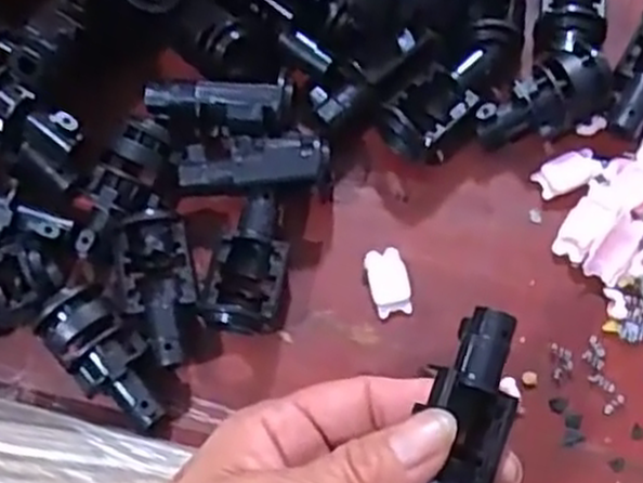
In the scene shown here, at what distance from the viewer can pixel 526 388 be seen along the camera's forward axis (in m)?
0.289

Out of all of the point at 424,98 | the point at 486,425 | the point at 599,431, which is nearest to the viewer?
the point at 486,425

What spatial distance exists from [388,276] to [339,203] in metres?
0.034

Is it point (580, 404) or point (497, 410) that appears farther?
point (580, 404)

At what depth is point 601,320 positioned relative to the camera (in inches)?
11.57

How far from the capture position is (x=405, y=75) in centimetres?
30.7

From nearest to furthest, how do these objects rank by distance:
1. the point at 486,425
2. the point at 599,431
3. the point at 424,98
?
the point at 486,425 < the point at 599,431 < the point at 424,98

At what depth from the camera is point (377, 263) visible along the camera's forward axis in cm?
30.5

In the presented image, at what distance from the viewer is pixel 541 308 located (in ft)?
0.977

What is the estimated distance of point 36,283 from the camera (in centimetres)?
28.6

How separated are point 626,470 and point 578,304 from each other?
2.38 inches

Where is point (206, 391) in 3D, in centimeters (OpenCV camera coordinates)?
(-4.1, 5.3, 29.6)

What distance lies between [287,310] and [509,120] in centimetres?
10.7

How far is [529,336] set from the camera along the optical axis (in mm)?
294

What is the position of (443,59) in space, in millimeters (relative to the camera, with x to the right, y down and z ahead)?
(46, -68, 313)

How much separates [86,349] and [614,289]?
185 mm

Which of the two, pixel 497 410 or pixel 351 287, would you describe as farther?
pixel 351 287

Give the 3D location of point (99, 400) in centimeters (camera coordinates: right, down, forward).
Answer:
(-7.6, 5.4, 29.0)

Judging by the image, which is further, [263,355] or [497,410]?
[263,355]

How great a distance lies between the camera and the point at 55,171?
304mm

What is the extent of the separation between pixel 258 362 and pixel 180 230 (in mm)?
54

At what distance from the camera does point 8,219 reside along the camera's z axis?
30.0 cm

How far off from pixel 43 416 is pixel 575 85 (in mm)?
217
